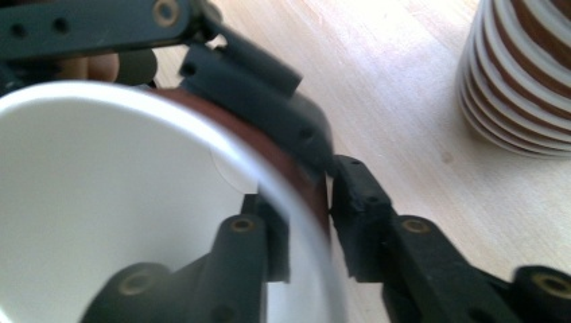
Give me the difference in range between point (271, 16) and point (445, 26), the first being farther.
Answer: approx. 0.053 m
What's the camera depth reading for point (497, 222)?
Answer: approx. 0.154 m
State how much farther from the camera point (100, 211) is than point (253, 94).
Answer: approx. 0.052 m
Estimate how far point (488, 232) lies from point (445, 26) in the physical scene.
Answer: approx. 0.122 m
Check which of point (411, 236) and point (488, 232) is farther from the camera.
Answer: point (488, 232)
what is distance between point (100, 211) and point (497, 222)
Answer: approx. 0.202 m
How long would a straight line from point (253, 94) to point (271, 16) be?
Answer: approx. 0.169 m
